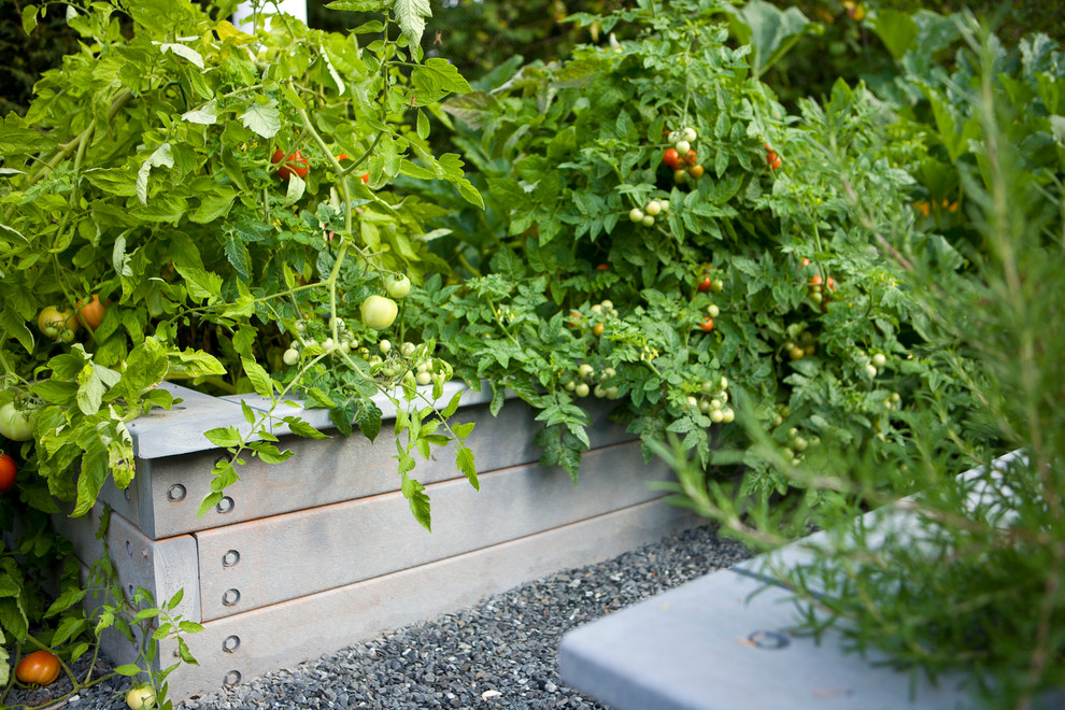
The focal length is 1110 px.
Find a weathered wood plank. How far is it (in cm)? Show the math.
Location: (409, 595)
Edges: (172, 677), (697, 517)
Span in pixels = sqrt((697 - 172)**2 + (677 - 517)**2) = 549 px
Physical span ~ 109.8 cm
Distance from the camera = focal length * physical span / span in pixels = 1110 * 109.8 / 549 = 222.0 cm
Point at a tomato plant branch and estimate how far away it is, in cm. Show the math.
Location: (336, 169)
Edges: (290, 79), (334, 313)
Span in pixels = sqrt((334 - 290)**2 + (313 - 79)**2) = 238 px
Physical span ~ 42.6 cm
Distance from the camera = focal length * physical span / span in pixels = 1110 * 42.6 / 238 = 198.7 cm
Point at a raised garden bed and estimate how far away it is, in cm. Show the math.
Location: (354, 530)
Edges: (83, 561), (694, 517)
Span in pixels = sqrt((694 - 83)**2 + (561 - 517)**2) = 613 px
Physical span ~ 117.7 cm
Distance from the camera = focal length * physical span / span in pixels = 1110 * 117.7 / 613 = 213.1 cm
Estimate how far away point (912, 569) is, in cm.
113.7
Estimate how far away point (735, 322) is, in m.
2.506
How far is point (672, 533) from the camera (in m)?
2.684
